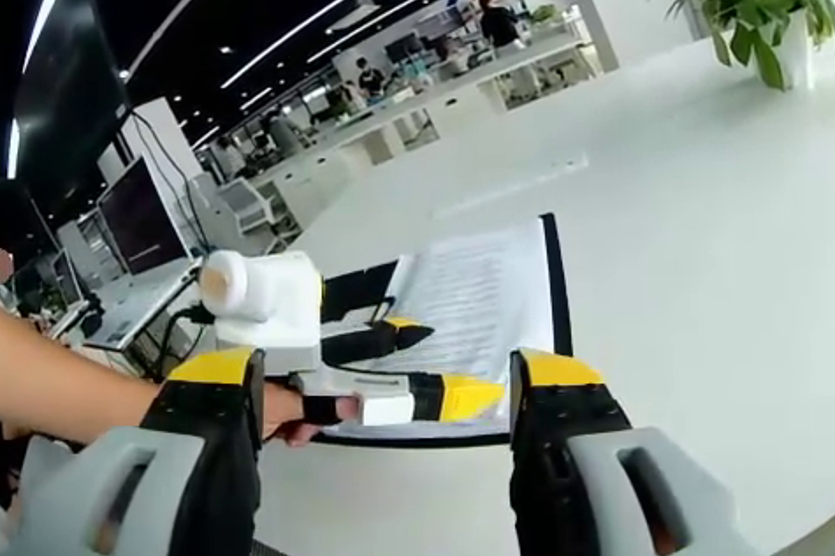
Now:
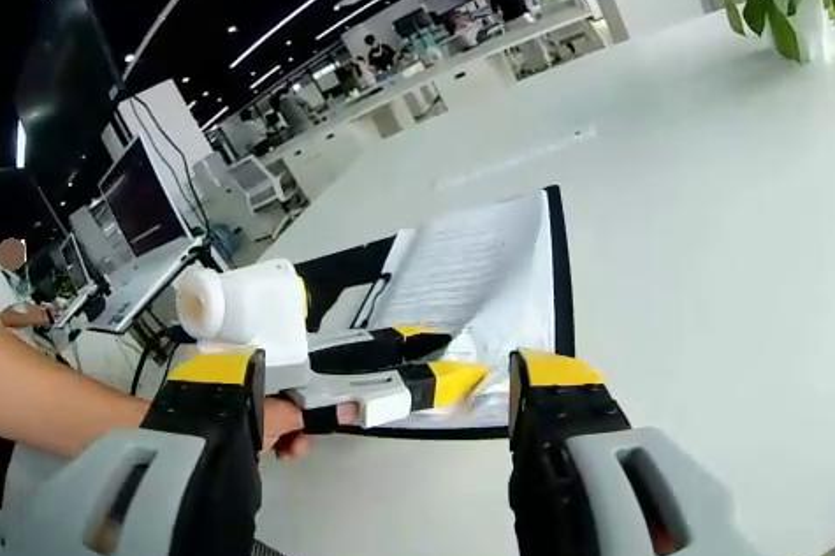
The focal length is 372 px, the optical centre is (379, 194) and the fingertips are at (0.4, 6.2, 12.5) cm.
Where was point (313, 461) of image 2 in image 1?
[315, 468]
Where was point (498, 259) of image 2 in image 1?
[497, 283]
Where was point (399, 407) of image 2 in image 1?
[401, 410]
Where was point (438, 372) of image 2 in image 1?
[447, 383]
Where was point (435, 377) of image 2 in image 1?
[443, 388]
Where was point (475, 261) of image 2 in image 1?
[475, 284]
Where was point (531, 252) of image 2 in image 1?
[529, 275]
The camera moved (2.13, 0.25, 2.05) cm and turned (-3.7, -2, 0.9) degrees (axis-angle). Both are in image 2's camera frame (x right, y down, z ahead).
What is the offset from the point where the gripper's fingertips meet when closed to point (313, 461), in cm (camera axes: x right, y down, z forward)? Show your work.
Match in image 1: (315, 468)
Lens distortion: too large to triangulate
Depth by eye ≈ 24.1 cm
Right of the camera ≈ -5.3 cm
Down from the camera ≈ 21.6 cm
From the fingertips = (right, down, depth) − fingertips = (-5.3, 21.6, 24.1) − (0.4, 6.2, 12.5) = (-5.7, 15.4, 11.6) cm
Is that point where the fingertips would close? no
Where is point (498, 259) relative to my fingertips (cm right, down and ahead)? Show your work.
Match in image 1: (497, 283)
Lens distortion: too large to triangulate
Depth by eye ≈ 35.5 cm
Right of the camera ≈ 11.9 cm
Down from the camera ≈ 6.5 cm
From the fingertips = (right, down, depth) − fingertips = (11.9, 6.5, 35.5) − (0.4, 6.2, 12.5) = (11.5, 0.3, 23.0) cm
Is that point where the fingertips would close? no
